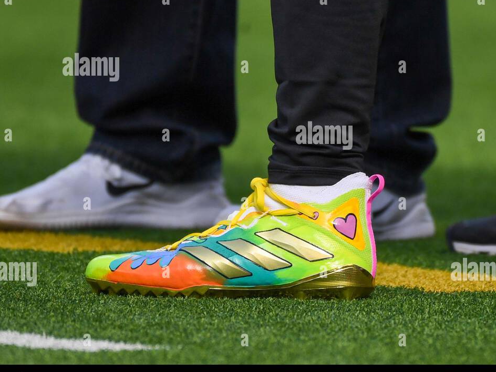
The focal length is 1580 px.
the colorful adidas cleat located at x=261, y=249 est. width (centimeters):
12
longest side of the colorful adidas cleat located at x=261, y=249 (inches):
12
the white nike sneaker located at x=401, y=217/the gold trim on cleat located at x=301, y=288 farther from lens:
white nike sneaker
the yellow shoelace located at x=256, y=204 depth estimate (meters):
1.67
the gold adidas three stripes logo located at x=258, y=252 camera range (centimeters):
164
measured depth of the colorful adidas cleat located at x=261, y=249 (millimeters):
1637
